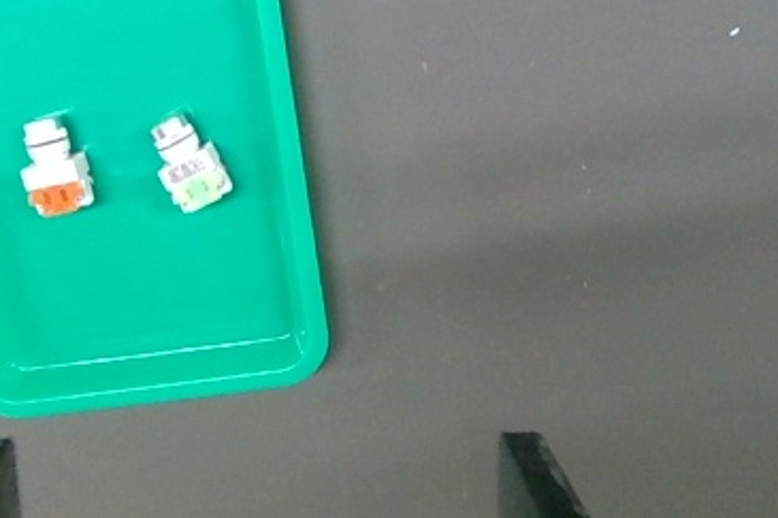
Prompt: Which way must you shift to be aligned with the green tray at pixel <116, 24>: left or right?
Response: left

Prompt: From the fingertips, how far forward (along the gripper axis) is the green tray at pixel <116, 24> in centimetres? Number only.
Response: 40

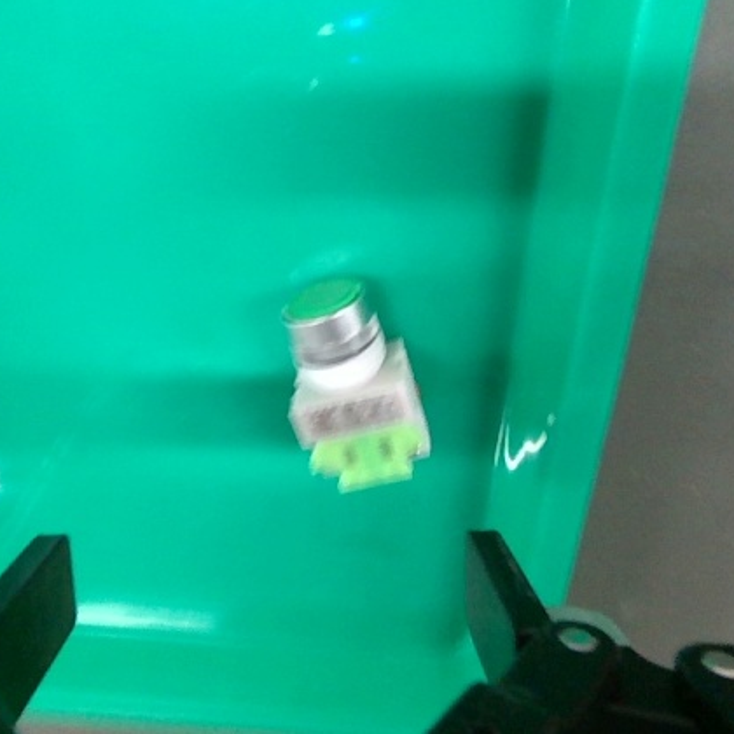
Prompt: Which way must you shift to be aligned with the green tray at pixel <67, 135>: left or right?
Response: left

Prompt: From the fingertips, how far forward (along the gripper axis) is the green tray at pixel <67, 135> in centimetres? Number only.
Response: 6

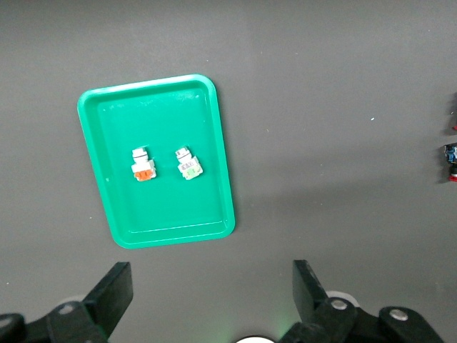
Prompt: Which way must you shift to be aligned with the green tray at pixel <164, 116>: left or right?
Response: left

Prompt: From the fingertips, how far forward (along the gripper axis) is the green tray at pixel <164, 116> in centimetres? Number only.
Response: 40

